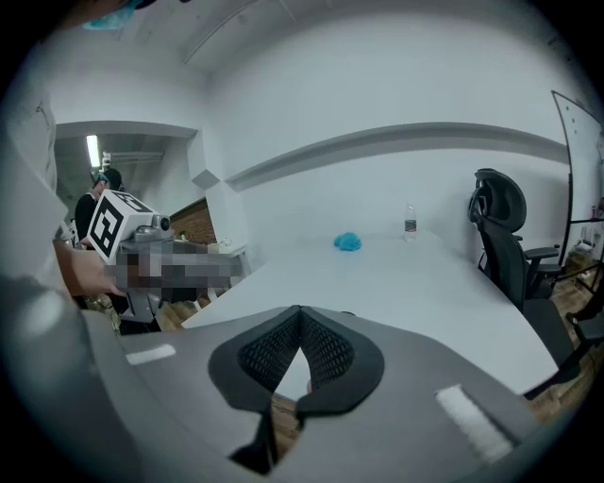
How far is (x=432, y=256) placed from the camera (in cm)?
48.8

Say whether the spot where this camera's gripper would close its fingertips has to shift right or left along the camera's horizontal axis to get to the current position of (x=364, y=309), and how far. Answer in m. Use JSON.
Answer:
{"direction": "right", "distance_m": 0.176}

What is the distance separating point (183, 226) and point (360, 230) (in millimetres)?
3138

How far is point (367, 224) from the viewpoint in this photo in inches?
41.06

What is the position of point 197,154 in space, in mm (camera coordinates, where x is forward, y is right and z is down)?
(1206, -1128, -927)

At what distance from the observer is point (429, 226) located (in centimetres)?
84.7

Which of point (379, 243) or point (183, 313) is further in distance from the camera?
point (183, 313)

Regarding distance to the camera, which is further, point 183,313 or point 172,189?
point 172,189

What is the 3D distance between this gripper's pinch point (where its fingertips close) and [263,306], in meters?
0.393

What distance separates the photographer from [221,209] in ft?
4.812

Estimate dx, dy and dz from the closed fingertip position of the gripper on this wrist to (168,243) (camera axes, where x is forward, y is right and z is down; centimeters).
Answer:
(4.2, -17.0, -4.8)

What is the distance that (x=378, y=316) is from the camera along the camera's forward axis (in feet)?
1.017

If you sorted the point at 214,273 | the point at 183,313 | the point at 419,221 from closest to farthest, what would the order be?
1. the point at 214,273
2. the point at 419,221
3. the point at 183,313

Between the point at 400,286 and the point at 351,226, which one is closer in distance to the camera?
the point at 400,286

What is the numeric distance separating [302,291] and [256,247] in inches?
48.14

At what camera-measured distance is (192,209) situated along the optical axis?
2082 millimetres

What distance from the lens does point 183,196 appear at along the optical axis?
1.954 meters

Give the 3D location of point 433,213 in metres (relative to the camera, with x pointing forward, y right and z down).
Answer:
(0.815, 0.956, -0.191)

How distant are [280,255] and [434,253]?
2.737ft

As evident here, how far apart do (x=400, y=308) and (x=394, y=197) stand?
0.876 m

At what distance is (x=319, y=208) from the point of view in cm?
116.8

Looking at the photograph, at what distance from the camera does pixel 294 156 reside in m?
1.120

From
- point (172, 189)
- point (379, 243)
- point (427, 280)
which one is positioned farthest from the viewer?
point (172, 189)

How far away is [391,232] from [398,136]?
714 mm

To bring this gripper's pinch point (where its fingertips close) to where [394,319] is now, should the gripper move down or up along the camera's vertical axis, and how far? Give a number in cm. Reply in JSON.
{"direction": "down", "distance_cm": 14.0}

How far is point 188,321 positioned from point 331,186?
1177mm

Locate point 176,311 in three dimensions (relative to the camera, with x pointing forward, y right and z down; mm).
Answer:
(1450, -1700, 979)
